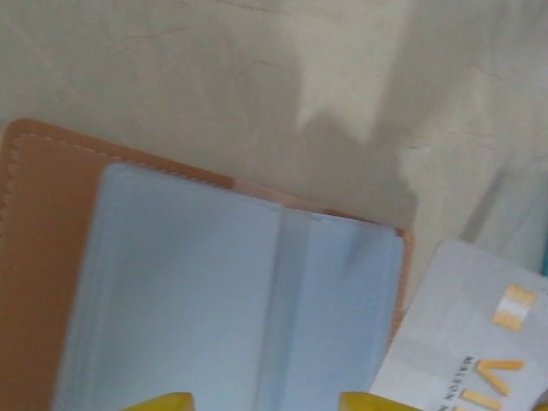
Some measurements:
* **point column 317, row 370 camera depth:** 156 mm
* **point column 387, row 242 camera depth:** 181 mm
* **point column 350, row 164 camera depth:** 176 mm
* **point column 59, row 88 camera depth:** 105 mm
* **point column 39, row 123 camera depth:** 103 mm
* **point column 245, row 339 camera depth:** 131 mm
